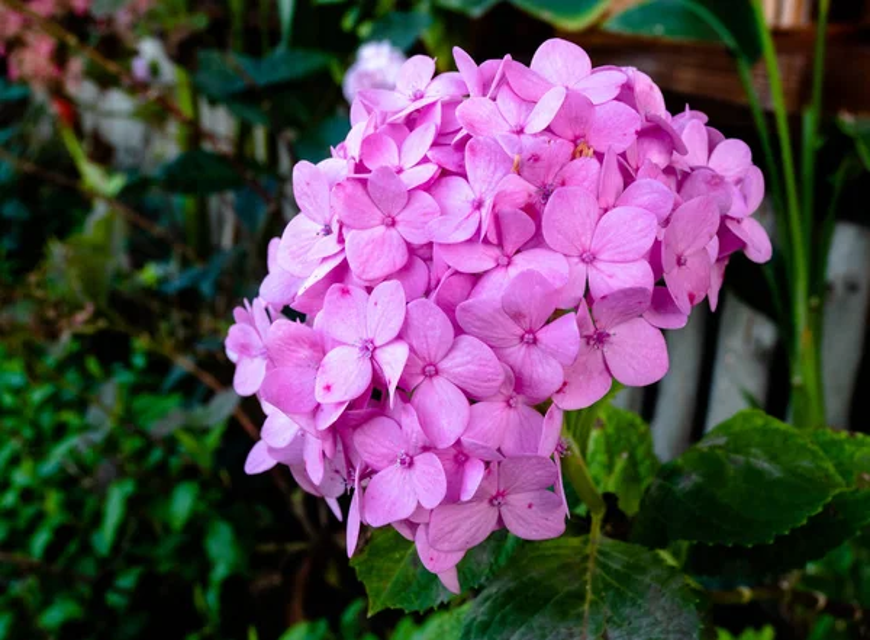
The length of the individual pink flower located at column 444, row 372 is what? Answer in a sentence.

Along its longest axis, the individual pink flower located at column 444, row 372 measures 1.5 inches.

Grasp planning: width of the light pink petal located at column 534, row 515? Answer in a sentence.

For the light pink petal located at column 534, row 515, the width is 0.8 inches.

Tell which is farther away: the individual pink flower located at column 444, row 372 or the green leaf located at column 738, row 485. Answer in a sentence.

Of the pair the individual pink flower located at column 444, row 372 and the green leaf located at column 738, row 485, the one farther out is the green leaf.

